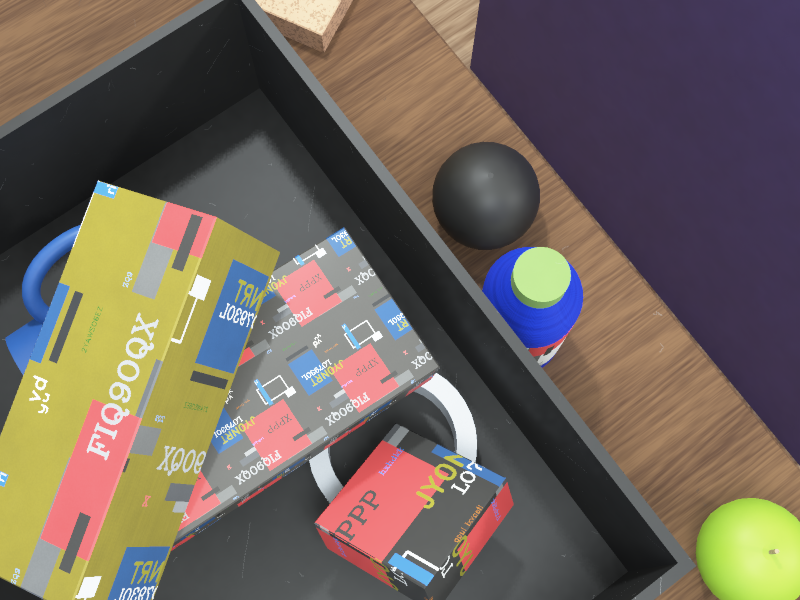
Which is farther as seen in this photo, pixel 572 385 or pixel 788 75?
pixel 788 75

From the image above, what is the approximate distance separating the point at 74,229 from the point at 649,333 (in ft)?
1.155

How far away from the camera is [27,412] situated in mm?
510

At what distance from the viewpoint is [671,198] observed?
141.7 cm

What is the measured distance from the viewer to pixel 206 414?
53.9 cm

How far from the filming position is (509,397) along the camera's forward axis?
0.637m

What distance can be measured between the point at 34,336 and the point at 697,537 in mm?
392

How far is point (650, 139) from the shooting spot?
4.489 ft

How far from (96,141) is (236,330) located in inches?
7.37

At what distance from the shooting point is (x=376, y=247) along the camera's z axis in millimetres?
699

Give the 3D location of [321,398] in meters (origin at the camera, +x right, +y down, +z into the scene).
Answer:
(-0.041, 0.052, 0.575)

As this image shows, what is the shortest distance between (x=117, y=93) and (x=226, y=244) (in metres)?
0.168

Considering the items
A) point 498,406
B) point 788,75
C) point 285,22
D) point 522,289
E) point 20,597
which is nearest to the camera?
point 522,289

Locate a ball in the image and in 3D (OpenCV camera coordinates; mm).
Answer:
[486,195], at (51, -62, 643)

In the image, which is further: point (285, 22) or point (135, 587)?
point (285, 22)

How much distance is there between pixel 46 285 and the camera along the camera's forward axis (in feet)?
2.265

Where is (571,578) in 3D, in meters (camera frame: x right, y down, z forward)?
(0.101, 0.164, 0.643)

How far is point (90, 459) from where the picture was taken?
49.3cm

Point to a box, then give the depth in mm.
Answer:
(415, 515), 585 mm
